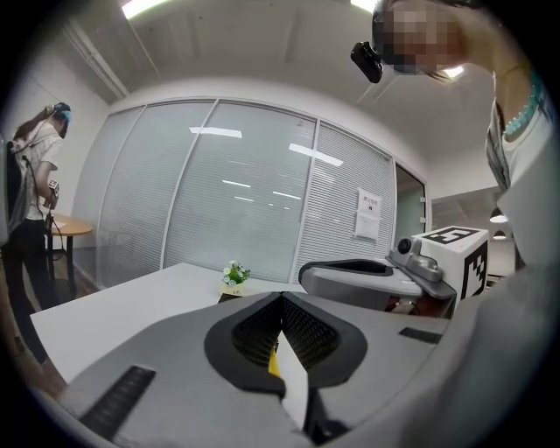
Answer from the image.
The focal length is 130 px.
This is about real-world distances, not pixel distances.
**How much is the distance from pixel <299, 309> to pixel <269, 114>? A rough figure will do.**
1582 millimeters.

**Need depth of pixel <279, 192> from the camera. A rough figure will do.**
1074 millimeters.

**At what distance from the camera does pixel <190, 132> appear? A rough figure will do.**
986 millimeters.

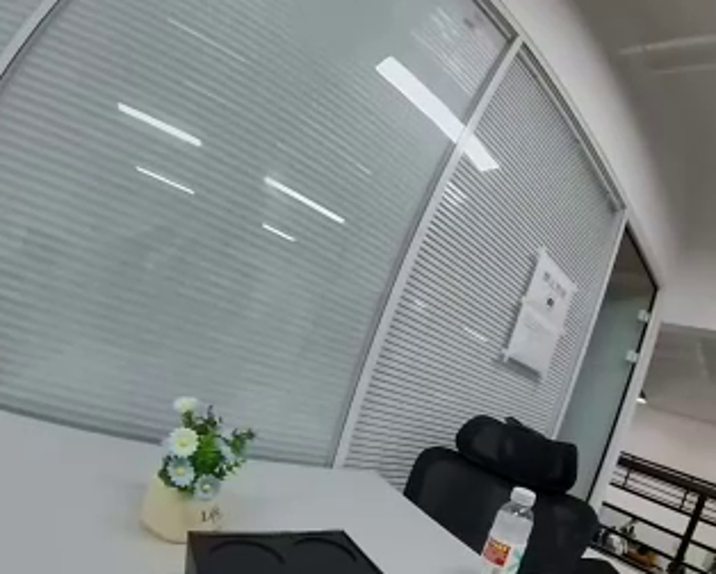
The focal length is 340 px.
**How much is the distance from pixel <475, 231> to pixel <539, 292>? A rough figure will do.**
402 millimeters.

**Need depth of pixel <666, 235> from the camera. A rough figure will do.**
1868 millimeters.

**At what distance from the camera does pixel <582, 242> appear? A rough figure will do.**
1433 millimeters.

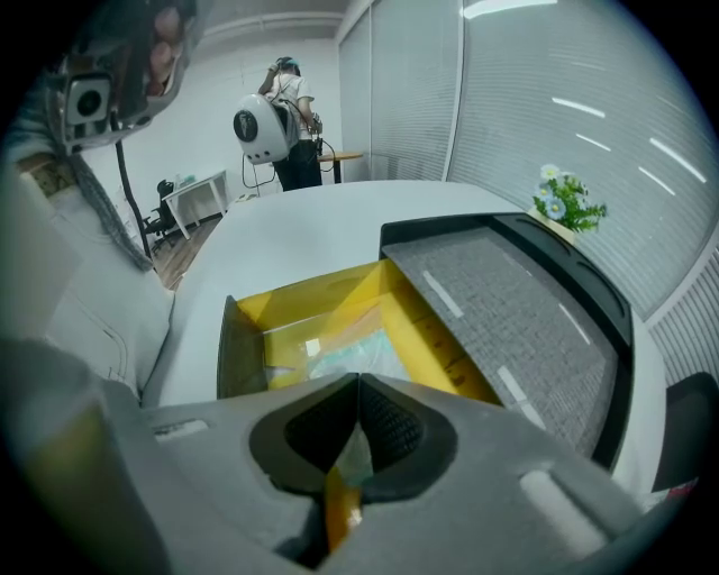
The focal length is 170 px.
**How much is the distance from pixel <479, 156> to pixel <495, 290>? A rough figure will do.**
915 millimeters.

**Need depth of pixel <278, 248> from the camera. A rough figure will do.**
240 millimeters.

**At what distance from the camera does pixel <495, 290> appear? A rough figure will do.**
98 millimeters.

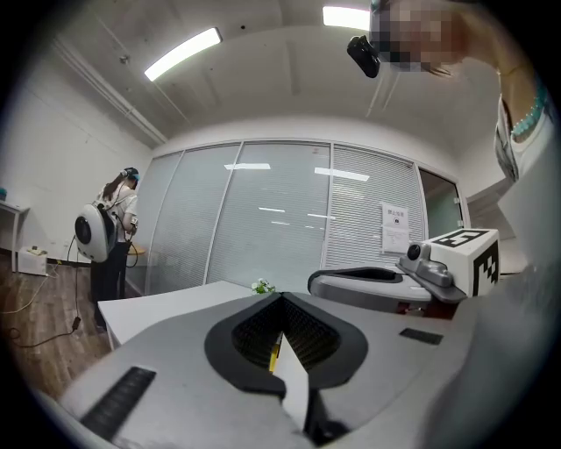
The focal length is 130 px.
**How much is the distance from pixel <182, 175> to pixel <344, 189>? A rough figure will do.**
2137 millimeters.

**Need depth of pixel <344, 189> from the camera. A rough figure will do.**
1200 millimeters.

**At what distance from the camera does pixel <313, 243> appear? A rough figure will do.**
1140 millimeters.

